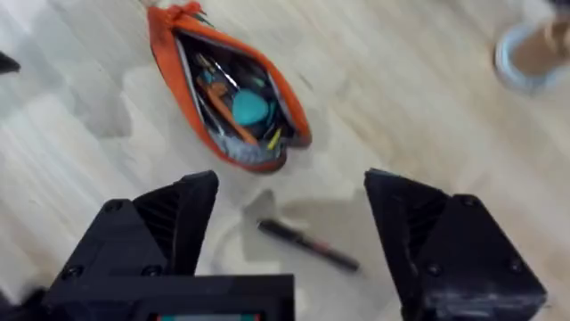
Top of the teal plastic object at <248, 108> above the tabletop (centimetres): 4.1
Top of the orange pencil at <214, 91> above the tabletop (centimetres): 3.9
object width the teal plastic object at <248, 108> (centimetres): 4.2
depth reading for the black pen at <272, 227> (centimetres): 39.2
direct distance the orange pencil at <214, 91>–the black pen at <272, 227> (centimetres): 17.6
